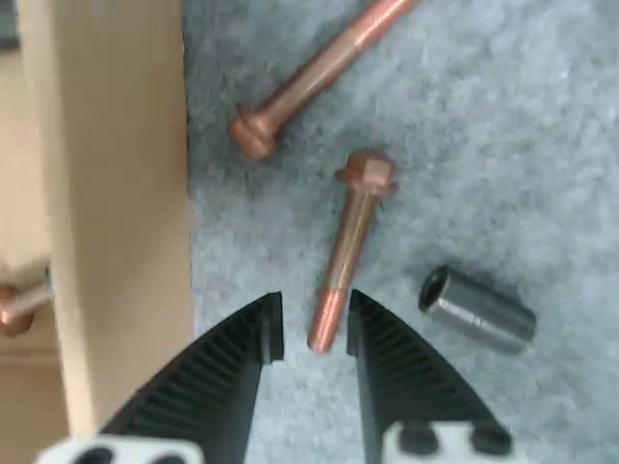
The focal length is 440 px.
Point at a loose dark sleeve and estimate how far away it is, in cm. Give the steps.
Position in the image: (476, 309)
Edges: (467, 334), (490, 287)
Size in pixels = √((490 - 467)² + (334 - 287)²) = 52 px
Physical size ≈ 1.7 cm
Depth = focal length × physical size / size in pixels = 440 × 1.7 / 52 = 14.4 cm
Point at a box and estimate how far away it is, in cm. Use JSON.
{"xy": [121, 193], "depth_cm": 11.3}
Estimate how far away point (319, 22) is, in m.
0.138
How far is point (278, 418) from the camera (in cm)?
18.1
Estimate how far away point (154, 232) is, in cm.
13.4
